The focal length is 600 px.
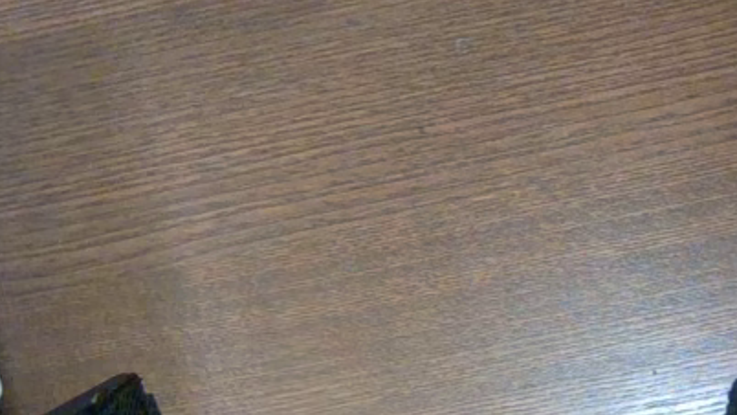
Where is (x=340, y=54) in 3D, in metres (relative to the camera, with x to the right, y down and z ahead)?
(-0.011, -0.067, 0.259)

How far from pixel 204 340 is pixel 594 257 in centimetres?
17.3

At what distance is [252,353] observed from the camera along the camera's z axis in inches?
10.57

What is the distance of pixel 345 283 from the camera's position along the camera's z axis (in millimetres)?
261

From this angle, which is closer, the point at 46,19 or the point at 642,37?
the point at 642,37

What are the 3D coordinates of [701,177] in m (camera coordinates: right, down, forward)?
(0.139, -0.012, 0.233)

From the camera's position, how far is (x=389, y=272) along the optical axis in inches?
10.13

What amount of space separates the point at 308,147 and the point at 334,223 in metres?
0.034

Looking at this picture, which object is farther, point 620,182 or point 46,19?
point 46,19

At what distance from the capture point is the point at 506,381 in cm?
24.9

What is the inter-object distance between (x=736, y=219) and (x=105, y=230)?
10.75 inches

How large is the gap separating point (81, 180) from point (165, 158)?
0.041m

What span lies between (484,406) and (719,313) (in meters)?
0.106

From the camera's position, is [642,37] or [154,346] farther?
[154,346]

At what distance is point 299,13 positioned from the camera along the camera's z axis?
262 millimetres

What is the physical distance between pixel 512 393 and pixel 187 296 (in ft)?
0.483

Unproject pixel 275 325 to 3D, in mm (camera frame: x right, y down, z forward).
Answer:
(-39, 51, 266)

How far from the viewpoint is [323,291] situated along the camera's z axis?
262 millimetres

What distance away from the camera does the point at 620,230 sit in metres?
0.240

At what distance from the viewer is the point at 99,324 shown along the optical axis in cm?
28.1

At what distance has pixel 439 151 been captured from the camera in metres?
0.252
